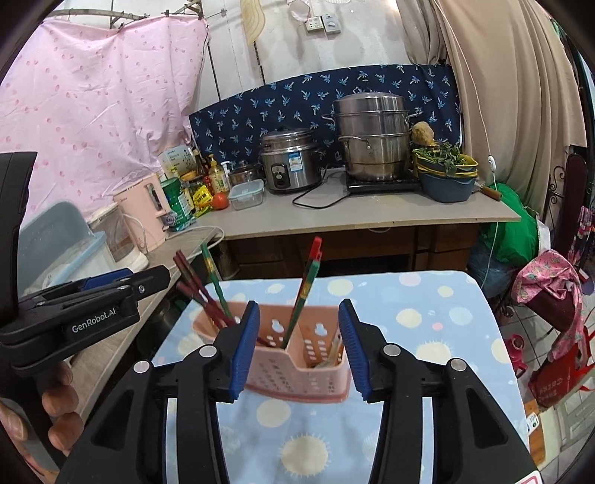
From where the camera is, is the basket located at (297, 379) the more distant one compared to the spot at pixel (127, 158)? no
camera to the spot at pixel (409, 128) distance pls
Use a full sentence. Looking through the camera, the spot at pixel (409, 128) is about 72.9 cm away.
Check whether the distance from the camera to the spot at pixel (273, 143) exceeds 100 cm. no
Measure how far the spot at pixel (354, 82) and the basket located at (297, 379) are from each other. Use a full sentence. The direct distance between the spot at pixel (354, 82) and the basket located at (297, 379) works out to 116.2 cm.
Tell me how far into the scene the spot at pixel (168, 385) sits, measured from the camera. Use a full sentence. Looking through the camera, the spot at pixel (168, 385) is about 6.2 cm away.
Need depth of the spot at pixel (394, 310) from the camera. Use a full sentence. The distance between the lens and the spot at pixel (394, 310) is 39.4 cm.
